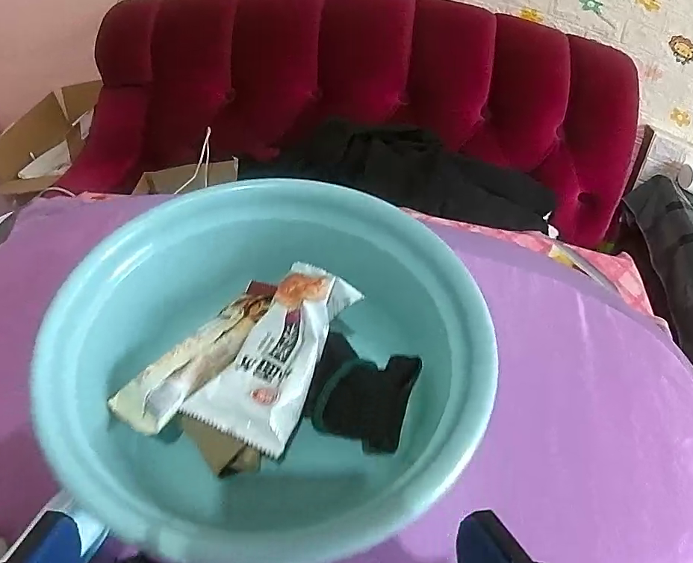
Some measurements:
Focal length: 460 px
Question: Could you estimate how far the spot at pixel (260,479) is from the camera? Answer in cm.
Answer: 27.2 centimetres

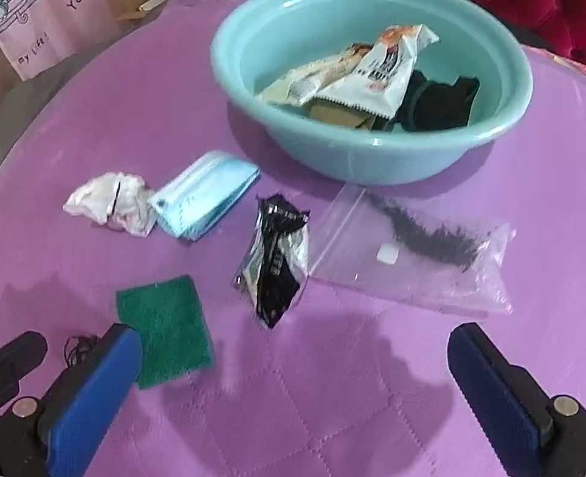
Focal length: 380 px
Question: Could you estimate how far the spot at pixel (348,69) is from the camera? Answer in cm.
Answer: 32.6 centimetres

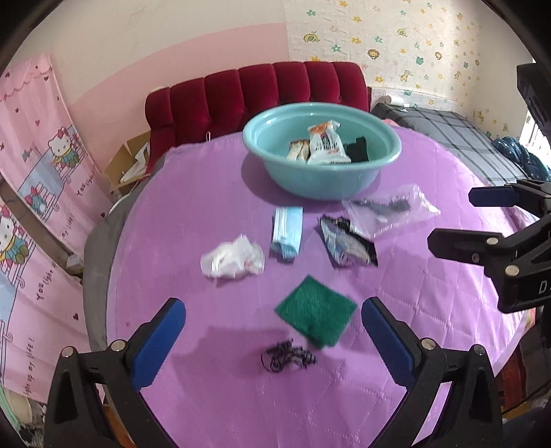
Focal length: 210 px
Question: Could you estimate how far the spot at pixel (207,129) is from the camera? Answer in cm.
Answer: 94.2 centimetres

